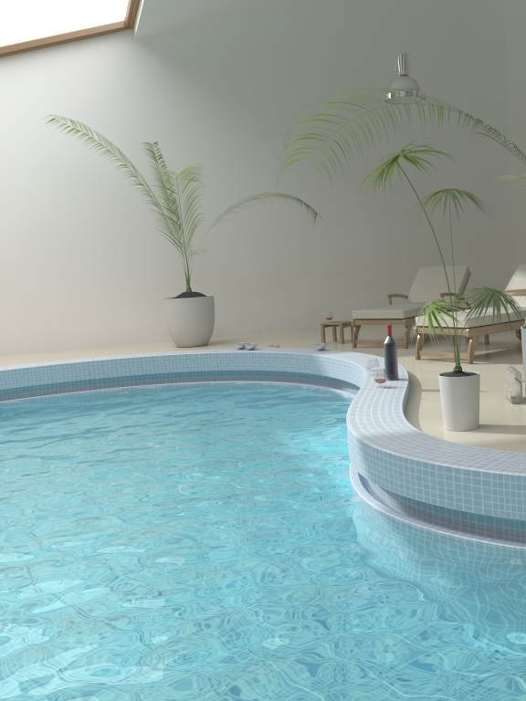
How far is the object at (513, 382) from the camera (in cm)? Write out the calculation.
Opposite edges: (513, 366), (513, 404)
Physical size ≈ 26.0 cm
Apparent size = 404 − 366 = 38 px
Focal length ≈ 810 px
Distance = focal length × physical size / apparent size = 810 × 26.0 / 38 = 554.2 cm
